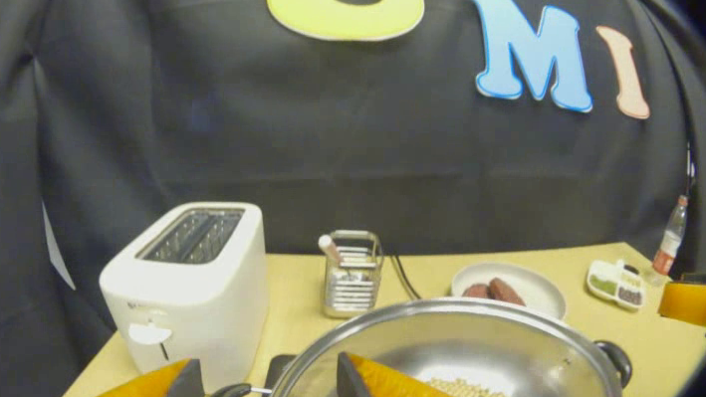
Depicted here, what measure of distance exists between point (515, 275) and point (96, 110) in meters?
0.89

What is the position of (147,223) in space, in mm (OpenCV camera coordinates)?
(-414, 57, 549)

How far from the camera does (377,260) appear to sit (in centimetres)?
44.6

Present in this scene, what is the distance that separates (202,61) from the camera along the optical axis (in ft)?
1.59

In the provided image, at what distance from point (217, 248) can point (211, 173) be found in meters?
0.32

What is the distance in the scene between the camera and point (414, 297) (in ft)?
1.63

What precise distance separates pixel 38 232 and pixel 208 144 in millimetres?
414

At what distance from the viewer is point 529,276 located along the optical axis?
0.52 meters

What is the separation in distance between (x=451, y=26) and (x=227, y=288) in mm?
648

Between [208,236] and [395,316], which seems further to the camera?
[208,236]

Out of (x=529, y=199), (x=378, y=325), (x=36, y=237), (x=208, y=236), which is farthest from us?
(x=529, y=199)

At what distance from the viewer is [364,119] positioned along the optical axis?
0.57 m

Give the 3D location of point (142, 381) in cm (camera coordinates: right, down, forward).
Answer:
(-8.3, 9.0, 9.1)

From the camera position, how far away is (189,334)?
0.21 meters

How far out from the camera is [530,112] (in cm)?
62.3

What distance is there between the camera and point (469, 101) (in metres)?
0.59

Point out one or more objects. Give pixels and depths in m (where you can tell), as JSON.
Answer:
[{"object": "toaster", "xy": [193, 289], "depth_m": 0.210}, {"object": "pot", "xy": [538, 380]}]

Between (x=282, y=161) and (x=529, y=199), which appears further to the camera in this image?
(x=529, y=199)
